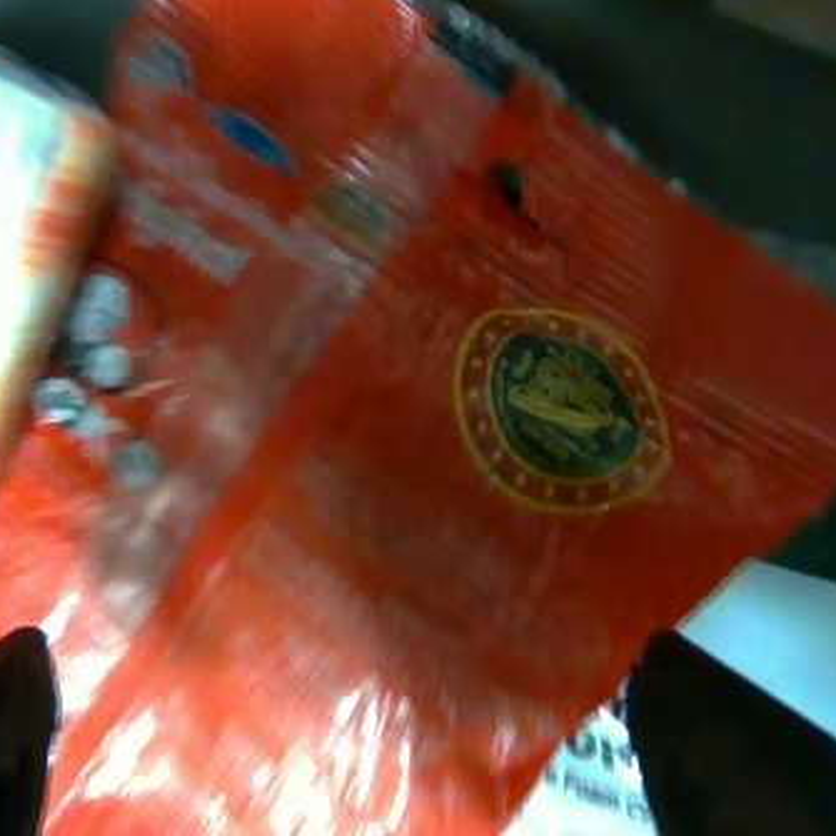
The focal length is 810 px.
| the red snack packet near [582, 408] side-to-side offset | 3.2 centimetres to the right |
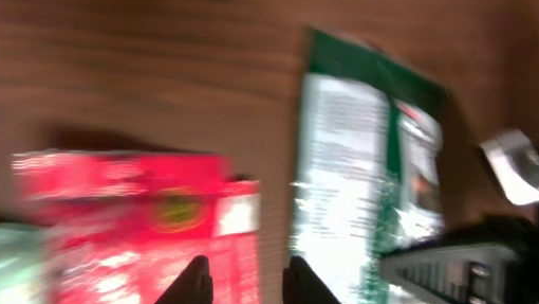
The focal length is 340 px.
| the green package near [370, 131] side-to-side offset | 10.3 centimetres to the right |
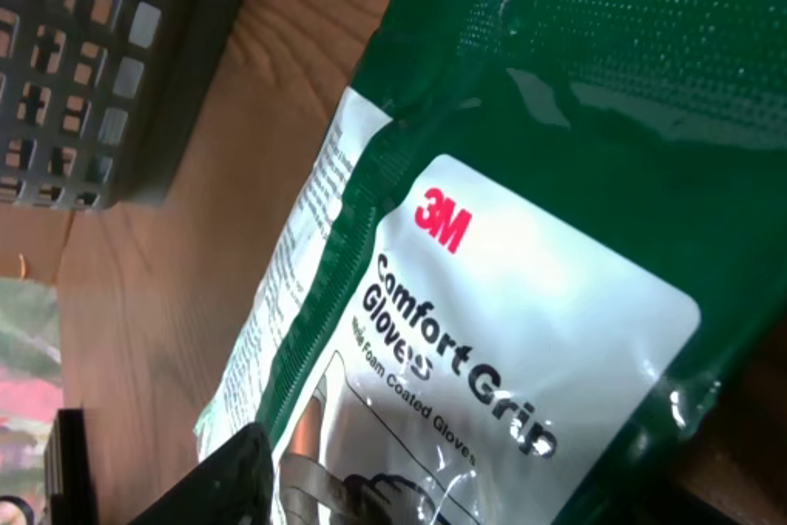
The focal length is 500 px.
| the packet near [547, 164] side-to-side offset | 2.4 centimetres to the right |
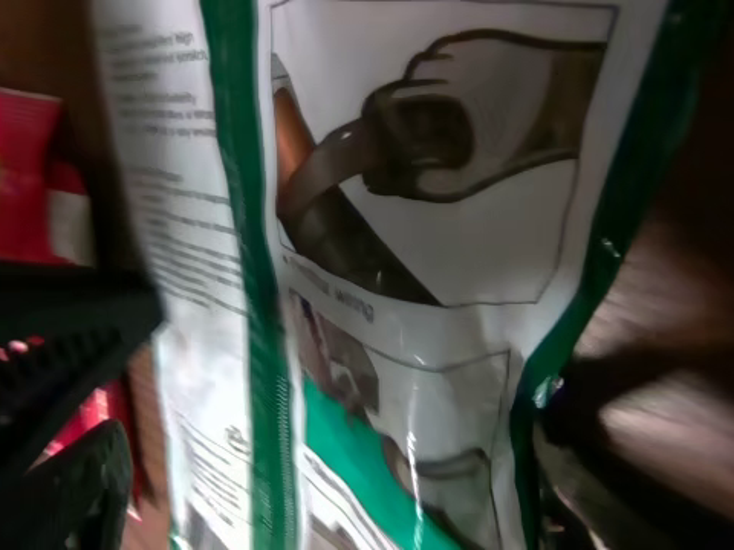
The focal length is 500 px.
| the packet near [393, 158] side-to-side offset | 1.5 centimetres to the right |
